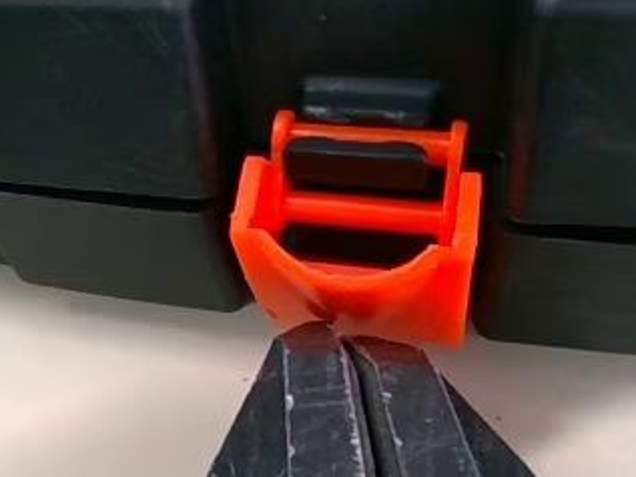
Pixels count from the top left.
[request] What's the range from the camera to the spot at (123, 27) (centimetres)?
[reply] That's 9.1 cm.
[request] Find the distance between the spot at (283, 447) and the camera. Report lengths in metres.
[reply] It's about 0.067 m away.
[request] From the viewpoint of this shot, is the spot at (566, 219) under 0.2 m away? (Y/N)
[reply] Y.
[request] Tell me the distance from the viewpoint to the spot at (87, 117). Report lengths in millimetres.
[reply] The camera is 99 mm from the spot at (87, 117).
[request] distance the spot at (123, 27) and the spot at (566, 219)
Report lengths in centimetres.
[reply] About 5.7 cm apart.
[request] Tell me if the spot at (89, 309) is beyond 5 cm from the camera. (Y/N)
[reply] Y.
